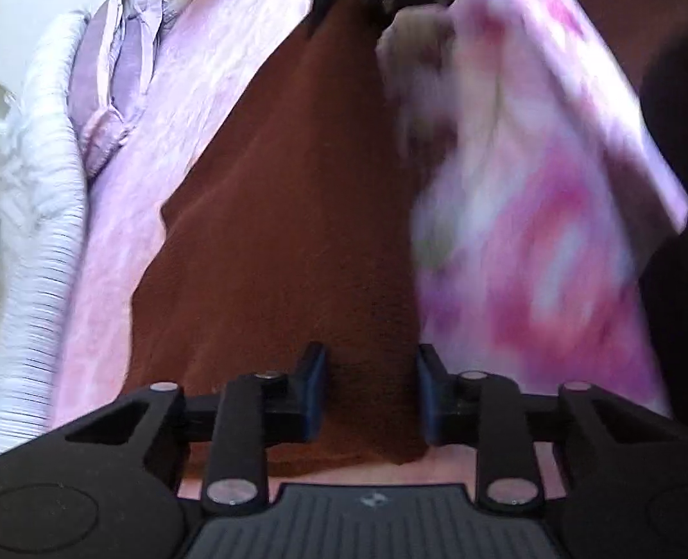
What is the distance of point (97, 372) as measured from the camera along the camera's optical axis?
18.07 inches

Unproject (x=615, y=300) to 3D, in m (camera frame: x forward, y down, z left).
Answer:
(0.109, 0.006, -0.069)

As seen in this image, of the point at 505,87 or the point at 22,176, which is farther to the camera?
the point at 22,176

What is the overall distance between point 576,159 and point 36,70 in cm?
115.4

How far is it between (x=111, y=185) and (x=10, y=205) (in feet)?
1.38

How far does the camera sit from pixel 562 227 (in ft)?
0.41

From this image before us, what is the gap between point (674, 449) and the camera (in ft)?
0.20

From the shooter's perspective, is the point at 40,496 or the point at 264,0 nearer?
the point at 40,496

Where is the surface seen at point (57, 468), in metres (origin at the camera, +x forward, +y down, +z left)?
(0.061, 0.030, 0.045)

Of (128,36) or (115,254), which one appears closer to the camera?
(115,254)

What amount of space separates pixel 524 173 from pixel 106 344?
46.4 centimetres

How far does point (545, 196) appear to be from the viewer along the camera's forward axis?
0.438 feet

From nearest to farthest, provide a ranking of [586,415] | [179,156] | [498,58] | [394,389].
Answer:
[586,415]
[394,389]
[498,58]
[179,156]

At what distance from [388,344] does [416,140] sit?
0.09 m

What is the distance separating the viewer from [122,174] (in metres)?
0.77

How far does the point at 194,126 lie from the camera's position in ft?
1.63

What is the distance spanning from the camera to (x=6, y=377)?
0.63m

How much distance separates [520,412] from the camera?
0.08 metres

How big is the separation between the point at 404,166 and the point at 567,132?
69 mm

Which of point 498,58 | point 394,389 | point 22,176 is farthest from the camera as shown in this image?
point 22,176

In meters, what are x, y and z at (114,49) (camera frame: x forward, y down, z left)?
(0.922, -0.514, 0.541)

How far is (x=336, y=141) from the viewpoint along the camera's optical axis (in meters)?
0.18

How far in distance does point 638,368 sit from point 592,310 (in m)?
0.02
